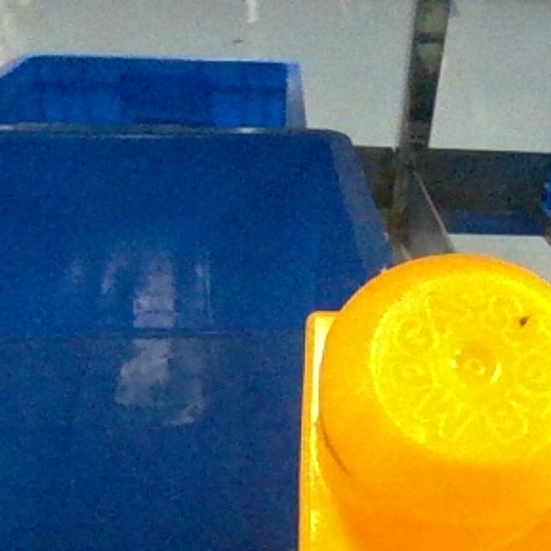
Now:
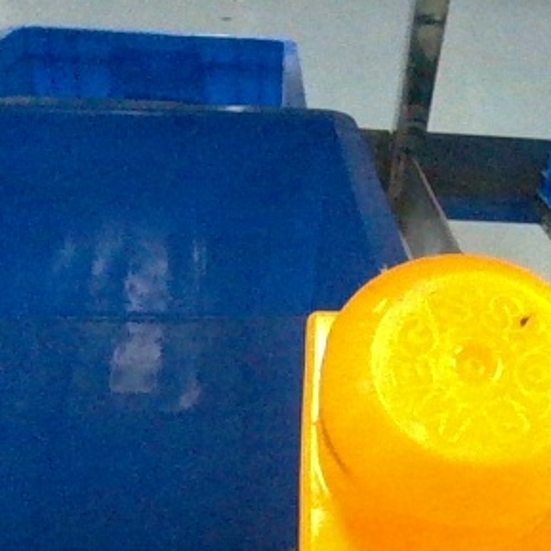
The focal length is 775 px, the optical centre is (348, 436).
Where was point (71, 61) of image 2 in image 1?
[81, 88]
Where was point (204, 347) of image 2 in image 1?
[209, 361]
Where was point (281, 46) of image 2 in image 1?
[284, 68]
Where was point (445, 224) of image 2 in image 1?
[447, 236]
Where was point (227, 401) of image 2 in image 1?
[231, 412]
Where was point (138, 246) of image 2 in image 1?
[144, 265]
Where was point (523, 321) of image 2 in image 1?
moved
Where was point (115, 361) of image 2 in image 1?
[122, 375]
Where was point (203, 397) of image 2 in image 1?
[207, 408]
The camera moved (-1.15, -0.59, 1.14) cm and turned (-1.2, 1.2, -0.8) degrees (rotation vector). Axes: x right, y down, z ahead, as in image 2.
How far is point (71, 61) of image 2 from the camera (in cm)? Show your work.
Same point in image 1: (81, 88)
Lens distortion: small
Corrected for the turn = (81, 88) rotated by (1.2, -1.2, 0.8) degrees = (65, 62)
Parallax in x = 65 - 71 = -6 px, too small to triangulate
Depth ≈ 89.9 cm
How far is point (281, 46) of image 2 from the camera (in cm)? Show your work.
Same point in image 1: (284, 68)
Lens distortion: small
Corrected for the turn = (284, 68) rotated by (1.2, -1.2, 0.8) degrees = (272, 46)
Parallax in x = 272 - 281 = -9 px, too small to triangulate
Depth ≈ 89.0 cm
